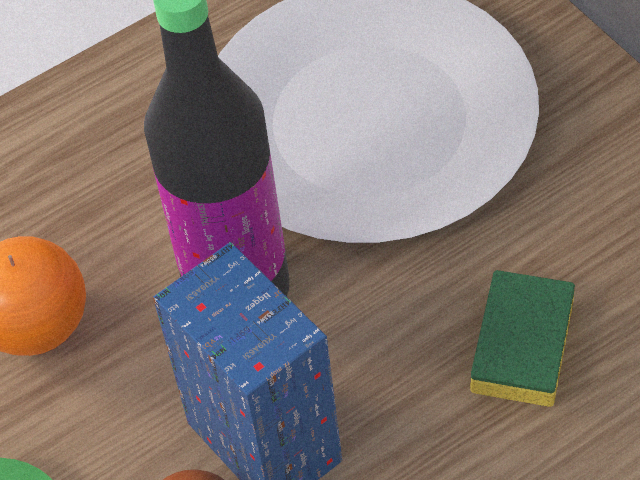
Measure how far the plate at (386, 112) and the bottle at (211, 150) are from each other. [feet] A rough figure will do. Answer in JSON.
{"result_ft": 1}
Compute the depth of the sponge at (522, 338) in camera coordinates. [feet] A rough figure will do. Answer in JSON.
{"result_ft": 4}
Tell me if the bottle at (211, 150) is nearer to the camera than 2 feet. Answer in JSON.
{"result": false}
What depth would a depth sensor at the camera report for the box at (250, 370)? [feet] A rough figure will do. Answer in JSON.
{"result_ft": 3}
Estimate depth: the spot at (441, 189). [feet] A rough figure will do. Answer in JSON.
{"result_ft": 4}
